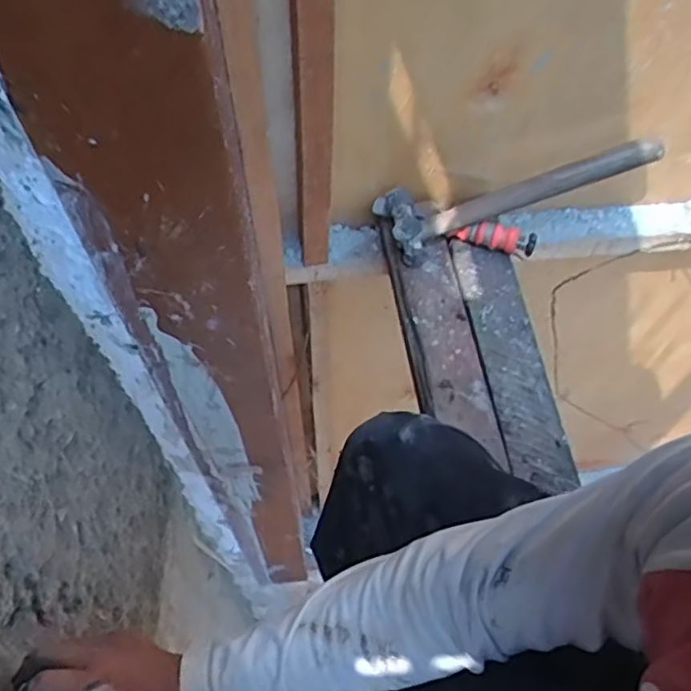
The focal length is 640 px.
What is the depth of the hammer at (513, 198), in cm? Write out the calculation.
Edges: (400, 251), (660, 142)
True size parallel to the image plane ≈ 34.1 cm
Size in the image = √((660 - 400)² + (251 - 142)²) = 282 px
Distance = focal length · true size / size in the image = 640 · 34.1 / 282 = 77.4 cm
